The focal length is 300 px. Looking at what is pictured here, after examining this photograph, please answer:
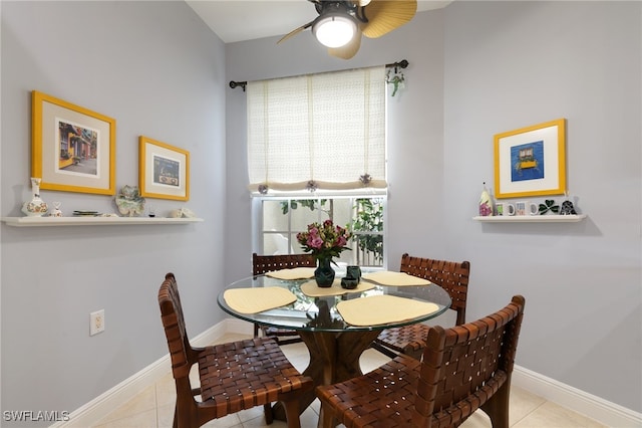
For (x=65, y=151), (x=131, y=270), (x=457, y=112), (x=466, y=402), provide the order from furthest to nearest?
(x=457, y=112), (x=131, y=270), (x=65, y=151), (x=466, y=402)

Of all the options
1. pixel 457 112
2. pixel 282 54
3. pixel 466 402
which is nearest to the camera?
pixel 466 402

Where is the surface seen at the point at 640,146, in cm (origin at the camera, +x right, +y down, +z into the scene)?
(165, -35, 157)

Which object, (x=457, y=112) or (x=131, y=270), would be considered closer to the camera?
(x=131, y=270)

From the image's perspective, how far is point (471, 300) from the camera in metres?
2.39

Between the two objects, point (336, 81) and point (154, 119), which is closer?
point (154, 119)

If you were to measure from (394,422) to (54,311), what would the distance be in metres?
1.66

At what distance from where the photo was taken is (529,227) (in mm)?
2027

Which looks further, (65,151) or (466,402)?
(65,151)

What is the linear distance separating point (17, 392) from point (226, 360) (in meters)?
0.92

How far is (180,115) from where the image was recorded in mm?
2416

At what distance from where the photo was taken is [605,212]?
169 centimetres

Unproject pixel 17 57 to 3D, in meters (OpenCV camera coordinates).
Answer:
(-1.37, -0.70, 1.37)

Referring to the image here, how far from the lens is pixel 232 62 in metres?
3.08

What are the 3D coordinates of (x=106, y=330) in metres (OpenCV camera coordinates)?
(-1.26, 0.68, 1.79)

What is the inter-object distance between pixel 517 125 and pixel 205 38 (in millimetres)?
2690

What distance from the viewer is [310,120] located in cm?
286

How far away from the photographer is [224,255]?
305 cm

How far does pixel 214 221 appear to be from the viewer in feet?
9.41

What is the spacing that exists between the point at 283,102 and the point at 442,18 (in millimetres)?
1552

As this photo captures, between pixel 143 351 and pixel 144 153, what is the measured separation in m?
1.34

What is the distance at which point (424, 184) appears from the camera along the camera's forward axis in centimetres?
263

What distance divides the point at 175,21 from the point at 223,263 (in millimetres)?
2116
